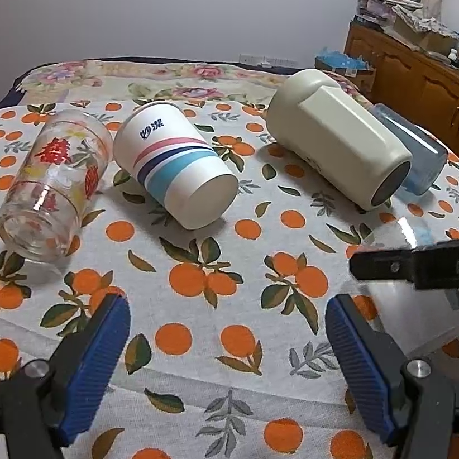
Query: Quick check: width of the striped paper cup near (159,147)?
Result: Just about 2.2 in.
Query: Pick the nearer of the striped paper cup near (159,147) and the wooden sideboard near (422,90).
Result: The nearer one is the striped paper cup.
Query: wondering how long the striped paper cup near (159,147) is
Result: Estimated 4.0 in.
